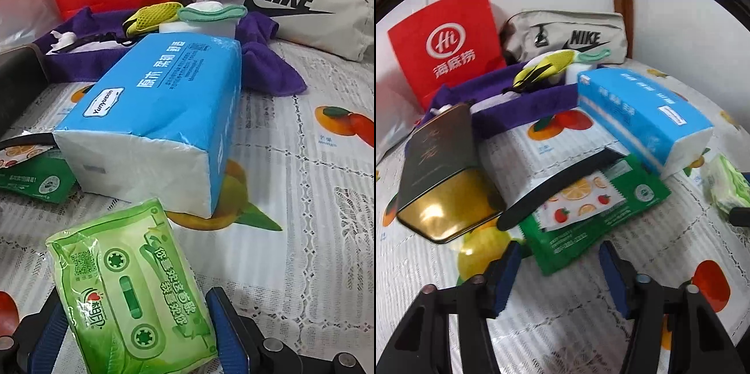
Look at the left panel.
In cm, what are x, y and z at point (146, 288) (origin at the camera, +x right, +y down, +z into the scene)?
(-1.5, 3.8, 9.4)

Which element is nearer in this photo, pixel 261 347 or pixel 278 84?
pixel 261 347

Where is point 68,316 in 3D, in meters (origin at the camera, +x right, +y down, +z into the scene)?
(-0.043, 0.048, 0.084)

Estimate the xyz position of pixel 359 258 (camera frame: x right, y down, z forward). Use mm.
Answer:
(109, 38, 137)

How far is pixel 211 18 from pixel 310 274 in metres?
0.24

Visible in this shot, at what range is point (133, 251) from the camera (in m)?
0.10

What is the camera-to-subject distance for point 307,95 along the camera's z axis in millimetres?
249

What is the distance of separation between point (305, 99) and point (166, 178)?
0.616 ft

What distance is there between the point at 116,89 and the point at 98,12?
1.340 feet

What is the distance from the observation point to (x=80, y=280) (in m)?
0.09

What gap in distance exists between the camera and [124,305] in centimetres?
8.9

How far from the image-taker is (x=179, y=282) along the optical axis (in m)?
0.10

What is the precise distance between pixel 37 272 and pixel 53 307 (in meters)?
0.06

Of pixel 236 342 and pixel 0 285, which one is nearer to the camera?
pixel 236 342

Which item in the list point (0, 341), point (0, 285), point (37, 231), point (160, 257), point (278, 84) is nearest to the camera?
point (0, 341)

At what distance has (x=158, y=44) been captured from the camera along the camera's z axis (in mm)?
194

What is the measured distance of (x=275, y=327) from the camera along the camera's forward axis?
0.375ft

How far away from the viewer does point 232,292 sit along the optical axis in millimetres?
127

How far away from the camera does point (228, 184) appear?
0.570 feet

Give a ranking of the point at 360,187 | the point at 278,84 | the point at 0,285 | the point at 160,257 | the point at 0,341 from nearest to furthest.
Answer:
the point at 0,341 → the point at 160,257 → the point at 0,285 → the point at 360,187 → the point at 278,84

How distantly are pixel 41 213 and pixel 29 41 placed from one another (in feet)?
1.51

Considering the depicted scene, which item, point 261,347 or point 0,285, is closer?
point 261,347

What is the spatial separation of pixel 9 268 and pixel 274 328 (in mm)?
158
